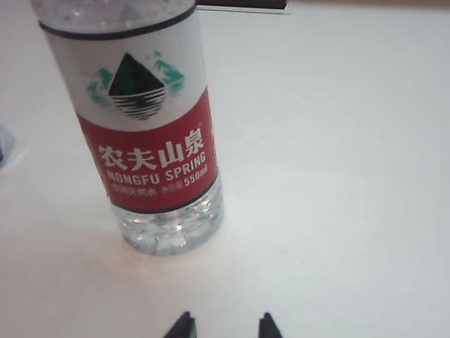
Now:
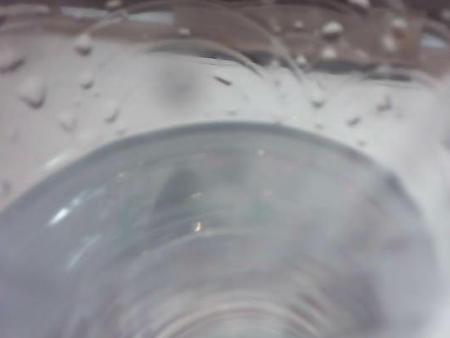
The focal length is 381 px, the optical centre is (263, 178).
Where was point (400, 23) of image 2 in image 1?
out of view
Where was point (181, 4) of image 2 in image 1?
out of view
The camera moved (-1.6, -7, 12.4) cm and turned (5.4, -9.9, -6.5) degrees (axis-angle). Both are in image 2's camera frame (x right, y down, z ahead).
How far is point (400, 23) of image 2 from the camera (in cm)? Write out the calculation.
In image 1: out of view, so can't triangulate
Depth by eye ≈ 47.5 cm
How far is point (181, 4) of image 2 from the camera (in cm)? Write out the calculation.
In image 1: out of view, so can't triangulate
Depth by eye ≈ 56.1 cm
